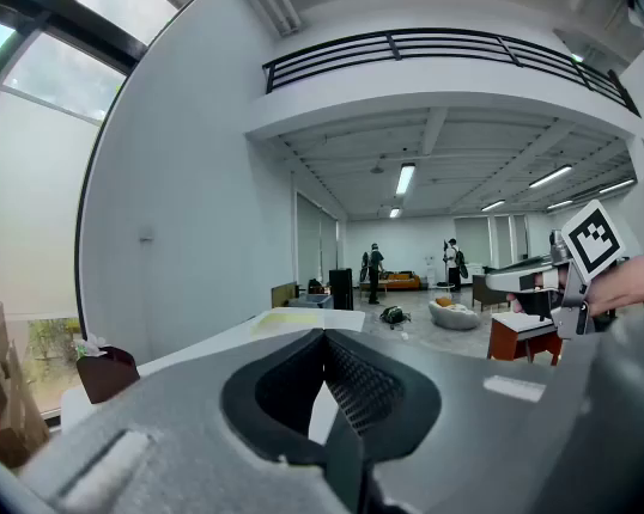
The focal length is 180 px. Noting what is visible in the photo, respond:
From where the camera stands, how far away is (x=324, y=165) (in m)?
2.855

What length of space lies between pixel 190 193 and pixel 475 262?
6883 mm

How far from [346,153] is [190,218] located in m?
2.307

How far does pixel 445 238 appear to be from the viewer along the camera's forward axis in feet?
16.041

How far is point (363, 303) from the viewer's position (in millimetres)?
4841

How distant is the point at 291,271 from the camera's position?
8.505 ft

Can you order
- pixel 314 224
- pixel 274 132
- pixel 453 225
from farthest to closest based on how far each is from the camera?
pixel 453 225
pixel 314 224
pixel 274 132

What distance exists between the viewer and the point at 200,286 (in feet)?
3.876

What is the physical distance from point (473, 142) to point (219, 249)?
11.295ft

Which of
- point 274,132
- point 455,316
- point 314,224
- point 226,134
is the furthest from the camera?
point 314,224

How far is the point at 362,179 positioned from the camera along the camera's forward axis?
3.446 metres

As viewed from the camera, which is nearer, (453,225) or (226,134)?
(226,134)

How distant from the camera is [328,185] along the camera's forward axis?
3814 mm

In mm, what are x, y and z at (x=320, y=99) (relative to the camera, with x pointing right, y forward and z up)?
(-11, 1277, 1399)

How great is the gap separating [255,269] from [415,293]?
199.92 inches

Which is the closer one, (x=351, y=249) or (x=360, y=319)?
(x=360, y=319)

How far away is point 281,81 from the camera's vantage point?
5.236 ft

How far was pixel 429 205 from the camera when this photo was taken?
4909mm

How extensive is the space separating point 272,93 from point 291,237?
1851 millimetres

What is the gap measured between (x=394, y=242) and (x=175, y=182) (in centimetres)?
535.1

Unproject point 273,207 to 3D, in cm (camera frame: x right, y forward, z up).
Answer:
(-60.7, 215.8, 61.9)

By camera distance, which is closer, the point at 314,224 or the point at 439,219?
the point at 314,224

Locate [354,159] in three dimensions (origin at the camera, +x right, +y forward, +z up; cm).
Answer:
(53.5, 263.6, 156.1)
